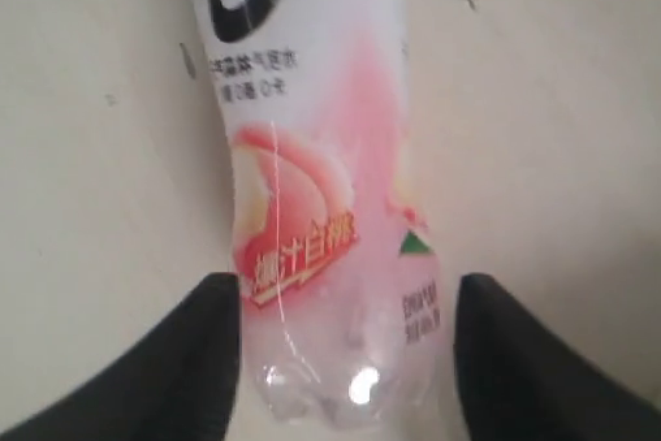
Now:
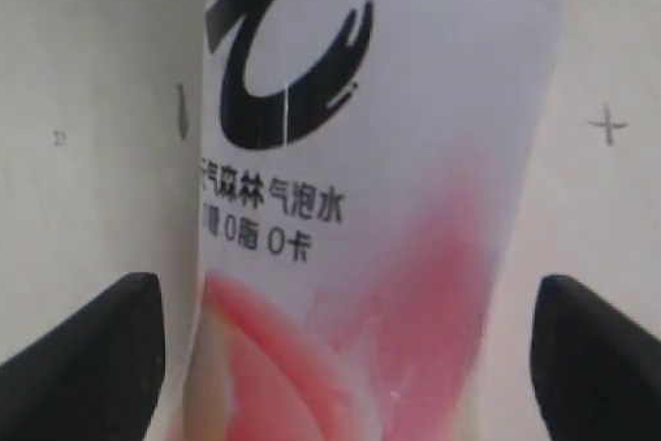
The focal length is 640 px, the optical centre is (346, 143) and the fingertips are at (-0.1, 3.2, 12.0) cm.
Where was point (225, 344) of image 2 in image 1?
[253, 160]
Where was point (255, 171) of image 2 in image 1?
[242, 52]
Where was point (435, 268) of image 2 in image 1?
[356, 80]
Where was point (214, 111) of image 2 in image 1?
[209, 29]
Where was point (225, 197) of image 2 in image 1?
[231, 75]
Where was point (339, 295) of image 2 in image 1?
[307, 108]
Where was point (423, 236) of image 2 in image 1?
[345, 64]
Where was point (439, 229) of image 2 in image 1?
[357, 55]
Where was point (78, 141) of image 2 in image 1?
[123, 97]
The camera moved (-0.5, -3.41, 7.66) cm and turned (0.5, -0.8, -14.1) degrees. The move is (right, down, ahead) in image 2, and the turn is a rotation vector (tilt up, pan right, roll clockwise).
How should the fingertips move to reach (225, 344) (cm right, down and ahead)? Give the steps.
Match in image 1: (253, 160)
Lens distortion: small
Corrected for the turn = (253, 160) rotated by (-0.5, 0.8, 14.1) degrees = (260, 143)
Shift in y = 143 - 344 = -201 px
Pixels from centre = 143 - 143 = 0 px
Depth = (focal length * move down - pixels from centre * move ahead) / shift = (640 * (-3.41) - 0 * 7.66) / (-201) = (-2182.4 - 0) / (-201) = -2182.4 / (-201) = 10.9 cm
Right of the camera = (x - centre x) * depth / focal length = (225 - 346) * 10.9 / 640 = -2.1 cm
Down from the camera = (y - centre y) * depth / focal length = (344 - 143) * 10.9 / 640 = 3.4 cm
Offset = (right, down, depth) - fingertips = (-2.1, 3.4, 10.9) - (-0.1, 3.2, 12.0) = (-2.0, 0.2, -1.1) cm
Between the fingers? yes
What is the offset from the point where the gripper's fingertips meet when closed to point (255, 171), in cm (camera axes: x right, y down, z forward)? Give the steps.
Match in image 1: (242, 52)
Lens distortion: small
Corrected for the turn = (242, 52) rotated by (-0.5, 0.8, 14.1) degrees = (276, 36)
Shift in y = 36 - 171 = -135 px
Pixels from centre = 36 - 143 = -107 px
Depth = (focal length * move down - pixels from centre * move ahead) / shift = (640 * (-3.41) - (-107) * 7.66) / (-135) = (-2182.4 - (-819.62)) / (-135) = -1362.78 / (-135) = 10.1 cm
Right of the camera = (x - centre x) * depth / focal length = (255 - 346) * 10.1 / 640 = -1.4 cm
Down from the camera = (y - centre y) * depth / focal length = (171 - 143) * 10.1 / 640 = 0.4 cm
Offset = (right, down, depth) - fingertips = (-1.4, 0.4, 10.1) - (-0.1, 3.2, 12.0) = (-1.3, -2.8, -1.9) cm
Between the fingers? no
